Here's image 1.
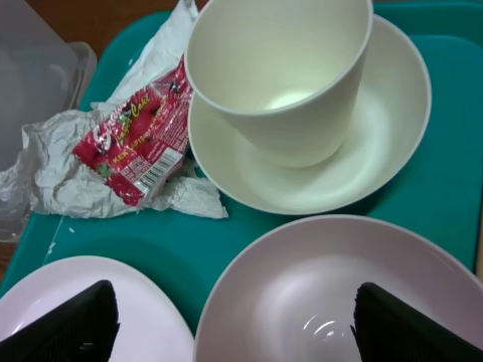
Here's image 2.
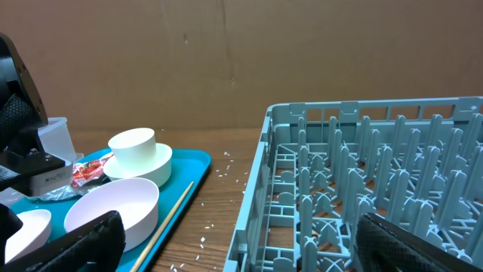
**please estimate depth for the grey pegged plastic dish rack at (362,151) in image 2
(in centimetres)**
43.9

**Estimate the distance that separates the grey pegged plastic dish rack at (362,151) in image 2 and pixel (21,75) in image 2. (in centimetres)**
46.5

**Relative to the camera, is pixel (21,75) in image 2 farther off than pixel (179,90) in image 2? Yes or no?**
No

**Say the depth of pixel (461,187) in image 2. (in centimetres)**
26.8

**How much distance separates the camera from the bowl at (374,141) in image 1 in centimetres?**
18.8

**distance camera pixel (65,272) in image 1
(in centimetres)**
21.0

